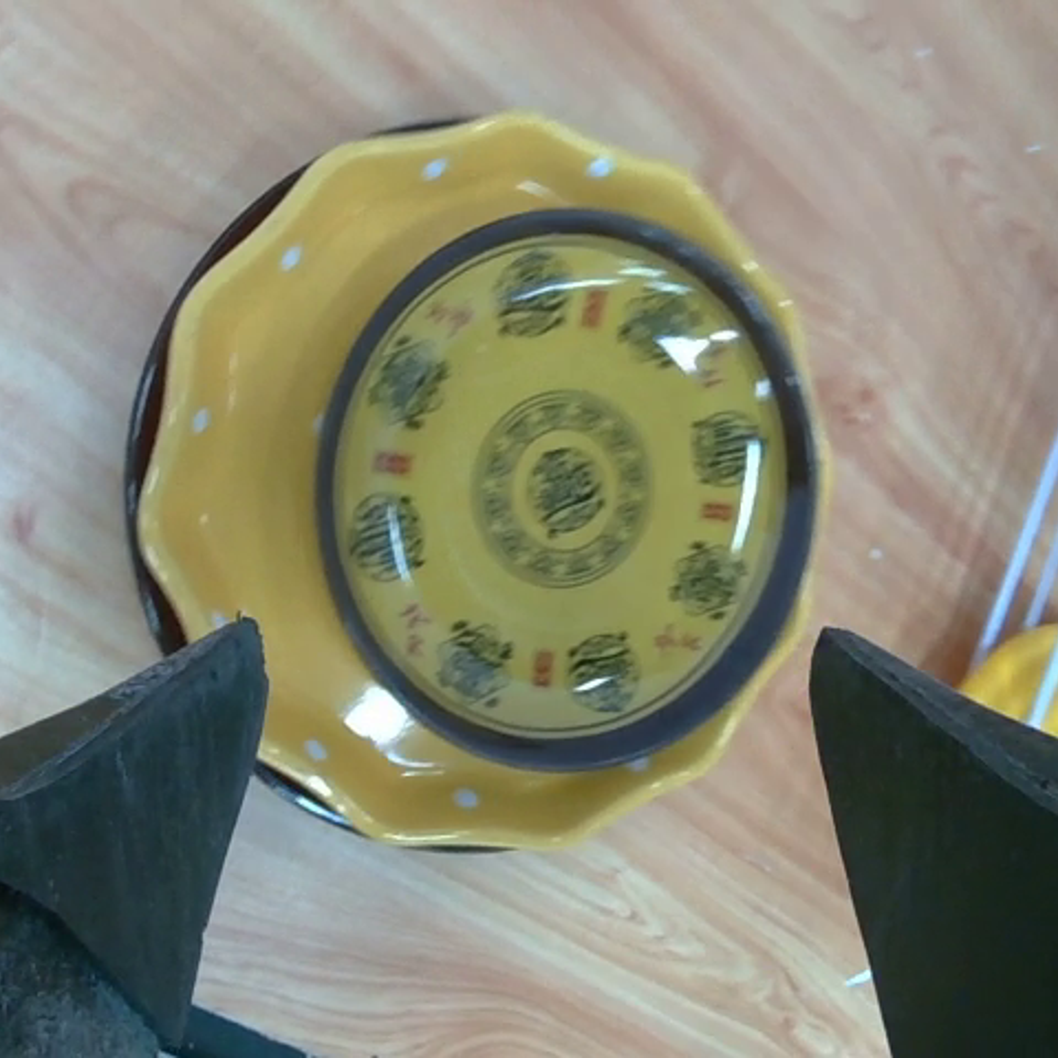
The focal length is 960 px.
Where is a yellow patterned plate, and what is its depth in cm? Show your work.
Pixel: (486, 468)
Edge pixels: (305, 172), (678, 781)
Size in the image = √((678 − 305)² + (781 − 172)²) = 714 px
Real size ≈ 19.2 cm
Distance from the camera = focal length × real size ÷ size in the image = 960 × 19.2 ÷ 714 = 25.8 cm
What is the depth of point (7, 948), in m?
0.08
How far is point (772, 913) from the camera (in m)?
0.34
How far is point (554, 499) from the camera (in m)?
0.27
